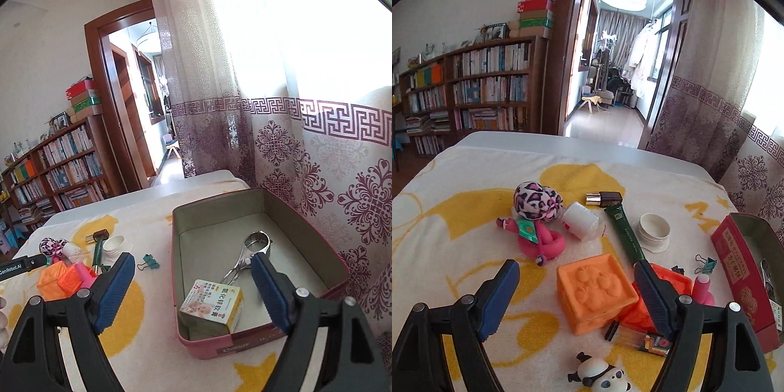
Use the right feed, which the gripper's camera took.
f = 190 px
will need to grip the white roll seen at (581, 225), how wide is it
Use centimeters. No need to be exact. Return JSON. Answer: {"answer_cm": 4}
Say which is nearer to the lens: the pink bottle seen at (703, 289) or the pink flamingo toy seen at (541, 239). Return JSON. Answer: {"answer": "pink bottle"}
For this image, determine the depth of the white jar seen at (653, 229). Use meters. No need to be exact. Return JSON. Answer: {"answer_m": 0.26}
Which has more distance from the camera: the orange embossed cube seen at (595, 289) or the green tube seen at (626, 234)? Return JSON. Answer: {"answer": "green tube"}
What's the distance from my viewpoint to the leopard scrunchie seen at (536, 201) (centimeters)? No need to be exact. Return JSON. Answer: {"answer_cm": 19}
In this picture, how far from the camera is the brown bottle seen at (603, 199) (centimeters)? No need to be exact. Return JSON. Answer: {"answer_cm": 28}
